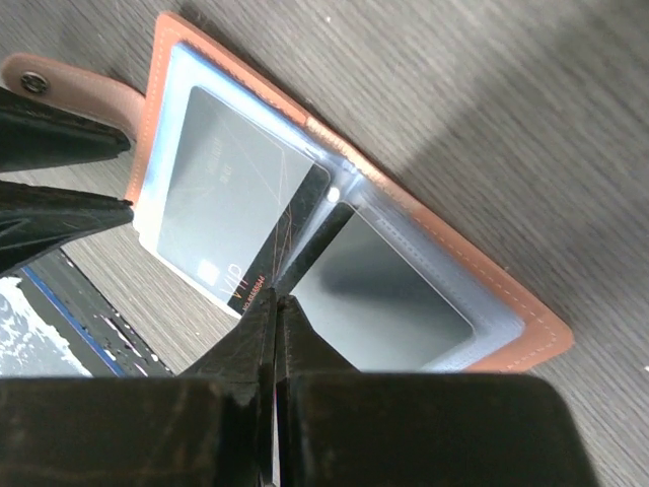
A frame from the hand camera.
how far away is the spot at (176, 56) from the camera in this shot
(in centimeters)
13.7

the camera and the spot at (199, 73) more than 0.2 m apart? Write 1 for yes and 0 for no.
0

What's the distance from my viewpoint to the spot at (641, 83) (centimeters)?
9.7

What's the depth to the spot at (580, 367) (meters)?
0.135

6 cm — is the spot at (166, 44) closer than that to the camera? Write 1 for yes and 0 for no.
0

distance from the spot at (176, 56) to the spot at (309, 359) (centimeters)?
10.6

